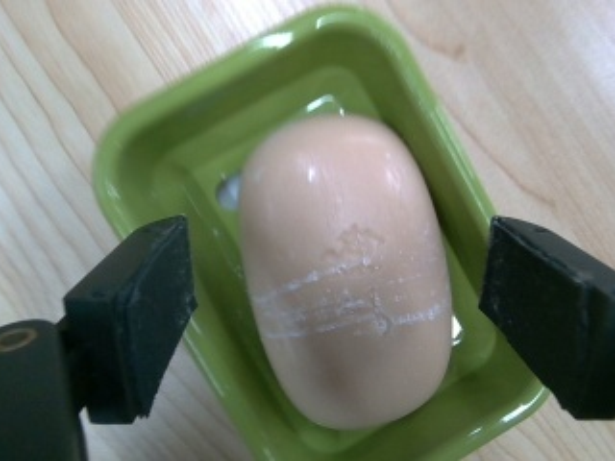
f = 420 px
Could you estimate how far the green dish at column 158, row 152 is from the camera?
121 millimeters.
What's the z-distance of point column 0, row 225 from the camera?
140 millimeters.
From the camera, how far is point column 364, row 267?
109 millimeters.
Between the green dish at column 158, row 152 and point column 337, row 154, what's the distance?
52 millimeters.
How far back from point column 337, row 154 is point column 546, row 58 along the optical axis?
42 millimeters.
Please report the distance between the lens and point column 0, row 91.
140 millimeters.
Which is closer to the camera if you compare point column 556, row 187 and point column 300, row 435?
Point column 300, row 435.
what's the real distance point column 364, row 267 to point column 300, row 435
63 millimeters.
